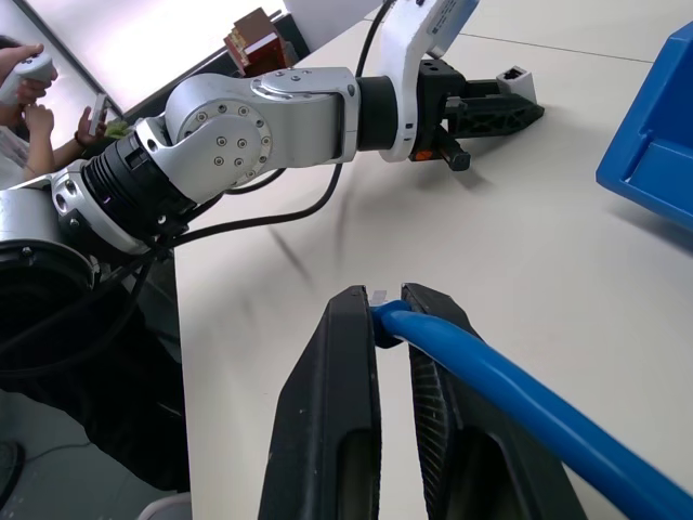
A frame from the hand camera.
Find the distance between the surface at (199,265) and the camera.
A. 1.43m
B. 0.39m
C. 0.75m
B
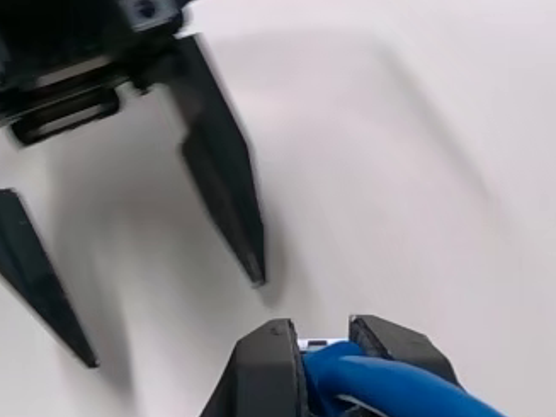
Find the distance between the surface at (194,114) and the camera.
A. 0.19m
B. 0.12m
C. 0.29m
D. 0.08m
A
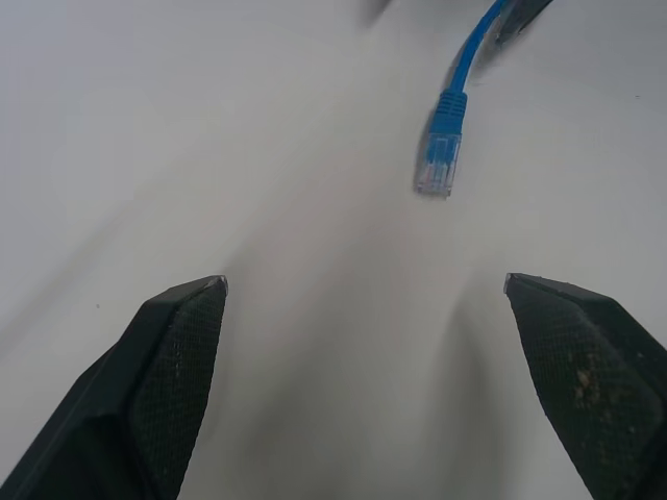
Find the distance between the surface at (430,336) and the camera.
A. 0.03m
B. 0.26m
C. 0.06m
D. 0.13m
D
